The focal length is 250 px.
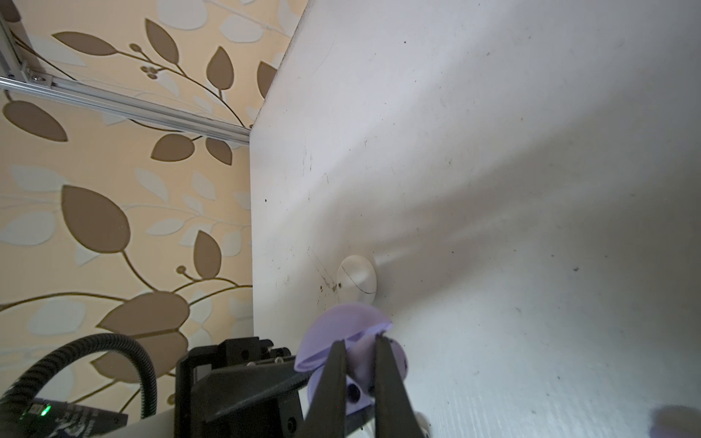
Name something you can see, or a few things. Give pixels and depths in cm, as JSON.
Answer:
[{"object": "white case", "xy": [357, 283], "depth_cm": 22.6}]

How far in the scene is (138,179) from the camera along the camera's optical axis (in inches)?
21.83

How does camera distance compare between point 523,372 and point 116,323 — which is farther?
point 116,323

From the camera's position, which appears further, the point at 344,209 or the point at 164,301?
the point at 164,301

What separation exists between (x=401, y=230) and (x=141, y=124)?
713mm

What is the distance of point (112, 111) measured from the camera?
22.15 inches

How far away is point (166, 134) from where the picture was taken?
0.62 meters

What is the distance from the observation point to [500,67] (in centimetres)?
15.8

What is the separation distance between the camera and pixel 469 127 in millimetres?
172

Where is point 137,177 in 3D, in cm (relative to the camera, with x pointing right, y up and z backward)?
(-50.3, 7.4, -55.5)

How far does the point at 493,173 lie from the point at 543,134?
1.25 inches

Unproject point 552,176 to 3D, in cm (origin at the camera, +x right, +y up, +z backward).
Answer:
(10.5, 1.8, -13.3)

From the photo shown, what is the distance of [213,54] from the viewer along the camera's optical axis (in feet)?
1.68

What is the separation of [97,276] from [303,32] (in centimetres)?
57.3

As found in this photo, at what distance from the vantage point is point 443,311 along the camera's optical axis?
17.8 cm

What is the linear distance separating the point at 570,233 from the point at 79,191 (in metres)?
0.76

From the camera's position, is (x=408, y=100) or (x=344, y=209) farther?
(x=344, y=209)

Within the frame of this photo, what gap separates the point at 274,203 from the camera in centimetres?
47.8
